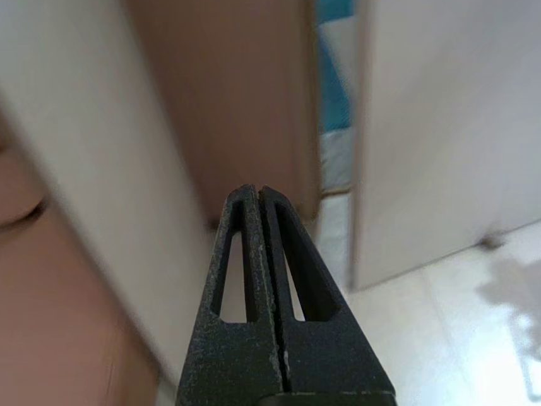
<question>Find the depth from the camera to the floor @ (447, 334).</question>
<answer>About 84.3 cm.</answer>
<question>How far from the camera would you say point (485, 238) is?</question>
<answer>About 94.0 cm.</answer>
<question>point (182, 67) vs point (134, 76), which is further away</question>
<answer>Point (182, 67).</answer>
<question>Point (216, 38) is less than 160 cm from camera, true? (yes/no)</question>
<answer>Yes.</answer>
